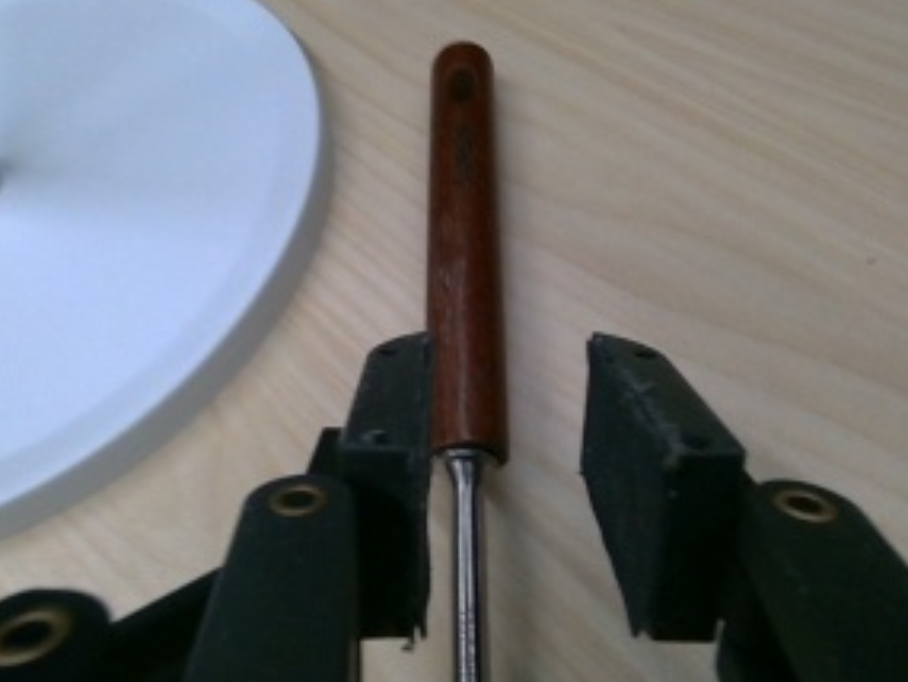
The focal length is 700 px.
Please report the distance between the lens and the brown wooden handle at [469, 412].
The brown wooden handle at [469, 412] sits about 13 cm away.
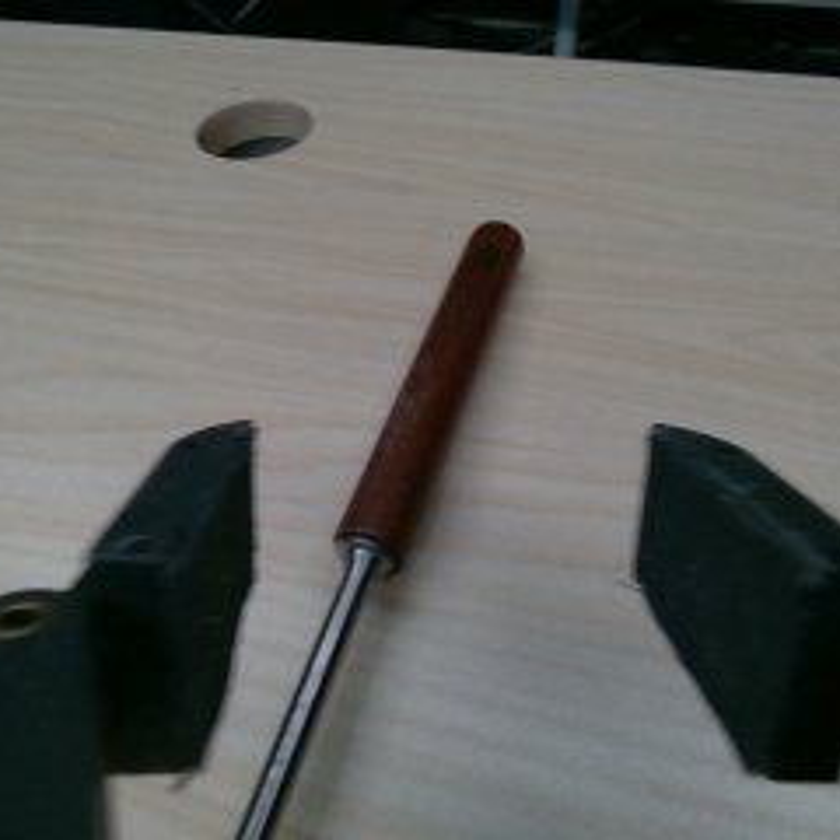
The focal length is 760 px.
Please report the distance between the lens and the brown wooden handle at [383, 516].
The brown wooden handle at [383, 516] sits about 17 cm away.
